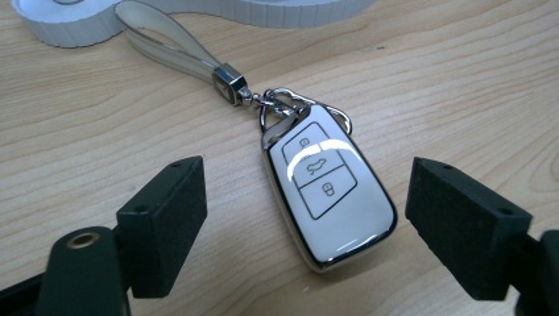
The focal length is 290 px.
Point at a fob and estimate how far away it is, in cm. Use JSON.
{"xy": [338, 212], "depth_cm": 10.7}
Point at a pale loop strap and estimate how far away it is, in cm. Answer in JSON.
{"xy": [189, 58], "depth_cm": 14.6}
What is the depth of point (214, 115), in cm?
14.7
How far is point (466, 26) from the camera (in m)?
0.191
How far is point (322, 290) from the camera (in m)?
0.112
